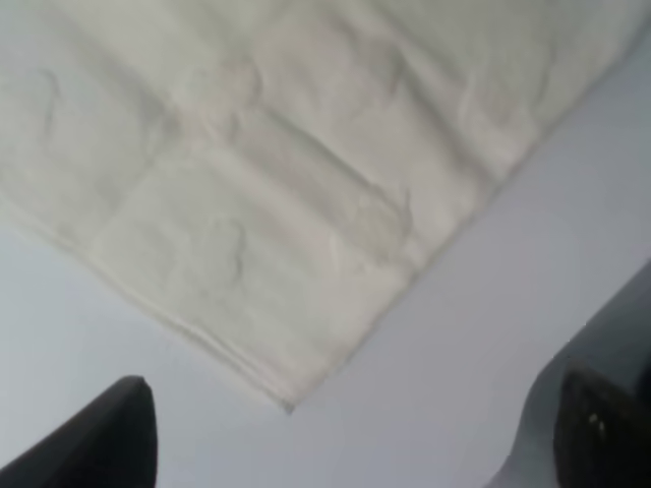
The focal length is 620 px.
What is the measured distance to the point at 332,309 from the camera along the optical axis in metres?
0.266

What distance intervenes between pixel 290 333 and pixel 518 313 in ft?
0.345

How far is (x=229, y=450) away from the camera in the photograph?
269 millimetres

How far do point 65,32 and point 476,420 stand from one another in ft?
0.782

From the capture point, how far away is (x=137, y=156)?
0.781 feet

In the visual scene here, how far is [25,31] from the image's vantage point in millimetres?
223

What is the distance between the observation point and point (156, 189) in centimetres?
24.2

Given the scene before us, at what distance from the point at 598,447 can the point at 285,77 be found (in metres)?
0.187

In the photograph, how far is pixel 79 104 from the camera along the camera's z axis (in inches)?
9.10

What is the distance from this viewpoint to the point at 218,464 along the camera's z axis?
10.60 inches

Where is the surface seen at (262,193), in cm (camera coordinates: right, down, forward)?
(-2.5, -2.0, 25.0)

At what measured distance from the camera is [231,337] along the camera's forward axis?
25.9 centimetres

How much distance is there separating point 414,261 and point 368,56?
0.289 ft

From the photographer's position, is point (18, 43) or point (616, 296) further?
point (616, 296)

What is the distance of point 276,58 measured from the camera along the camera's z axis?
0.791 ft

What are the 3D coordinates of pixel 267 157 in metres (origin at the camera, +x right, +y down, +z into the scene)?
(-0.023, -0.034, 0.247)

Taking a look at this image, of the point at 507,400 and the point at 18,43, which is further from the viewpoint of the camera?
the point at 507,400

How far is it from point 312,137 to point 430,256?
0.073m

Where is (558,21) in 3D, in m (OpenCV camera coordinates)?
(0.099, -0.093, 0.263)
